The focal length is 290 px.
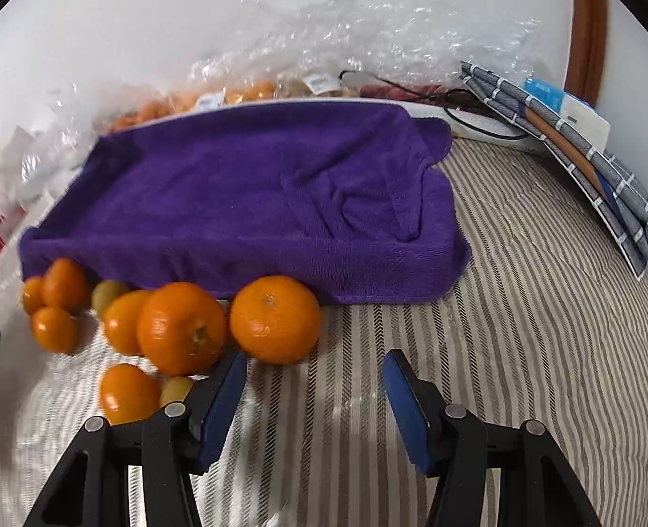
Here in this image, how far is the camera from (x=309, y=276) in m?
0.132

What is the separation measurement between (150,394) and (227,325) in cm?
4.9

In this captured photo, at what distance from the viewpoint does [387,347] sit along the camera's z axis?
0.130 metres

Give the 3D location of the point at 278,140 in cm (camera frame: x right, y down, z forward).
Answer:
(-4.3, -12.0, 26.0)

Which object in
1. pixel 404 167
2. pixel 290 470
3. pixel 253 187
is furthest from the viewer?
pixel 253 187

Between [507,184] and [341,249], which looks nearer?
[341,249]

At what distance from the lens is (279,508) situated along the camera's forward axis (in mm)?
82

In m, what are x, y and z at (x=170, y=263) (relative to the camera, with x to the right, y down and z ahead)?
(-0.080, -0.001, 0.135)

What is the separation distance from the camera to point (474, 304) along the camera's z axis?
0.144m

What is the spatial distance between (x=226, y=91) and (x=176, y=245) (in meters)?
0.306

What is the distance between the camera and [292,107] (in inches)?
10.33

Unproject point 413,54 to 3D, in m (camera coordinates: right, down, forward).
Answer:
(0.123, -0.284, 0.302)

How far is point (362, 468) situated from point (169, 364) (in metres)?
0.091

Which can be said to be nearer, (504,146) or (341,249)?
(341,249)

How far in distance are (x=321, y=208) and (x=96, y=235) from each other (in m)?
0.196

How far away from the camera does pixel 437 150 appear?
0.245 m

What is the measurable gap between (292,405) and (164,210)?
0.593 ft

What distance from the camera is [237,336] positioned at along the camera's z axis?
11.8 centimetres

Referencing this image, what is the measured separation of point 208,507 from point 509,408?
14.1 centimetres

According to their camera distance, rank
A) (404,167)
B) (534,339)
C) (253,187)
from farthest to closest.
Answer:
(253,187), (404,167), (534,339)

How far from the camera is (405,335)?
134 mm

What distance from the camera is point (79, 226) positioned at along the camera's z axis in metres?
0.202

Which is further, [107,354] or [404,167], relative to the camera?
[404,167]
